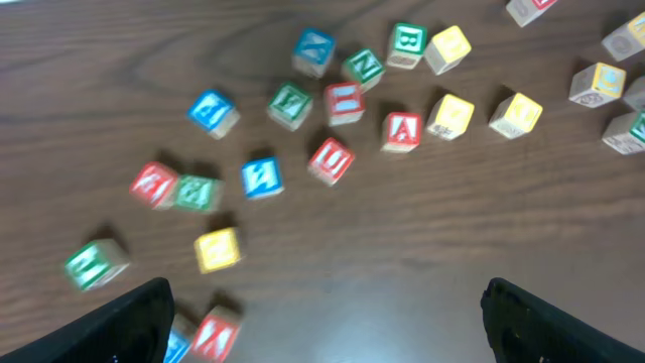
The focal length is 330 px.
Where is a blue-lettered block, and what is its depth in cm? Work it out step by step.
Position in the image: (263, 175)
Endpoints: (257, 159), (265, 197)
Span in the image = sqrt((265 - 257)^2 + (197 - 159)^2) = 39 px
Physical span: about 3.4 cm
Distance from the camera = focal length * physical span / span in the image = 330 * 3.4 / 39 = 28.8 cm
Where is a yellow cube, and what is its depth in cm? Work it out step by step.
Position in the image: (450, 113)
Endpoints: (440, 137), (459, 98)
Span in the image = sqrt((459 - 440)^2 + (137 - 98)^2) = 43 px
Physical span: about 4.1 cm
Distance from the camera = focal length * physical span / span in the image = 330 * 4.1 / 43 = 31.5 cm
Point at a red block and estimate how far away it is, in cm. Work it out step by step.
Position in the image: (332, 159)
Endpoints: (317, 151), (344, 172)
Span in the image = sqrt((344 - 317)^2 + (172 - 151)^2) = 34 px
Physical span: about 3.1 cm
Distance from the camera = focal length * physical span / span in the image = 330 * 3.1 / 34 = 30.1 cm
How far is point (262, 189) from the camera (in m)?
0.292
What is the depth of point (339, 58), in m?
0.341
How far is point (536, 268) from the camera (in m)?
0.327
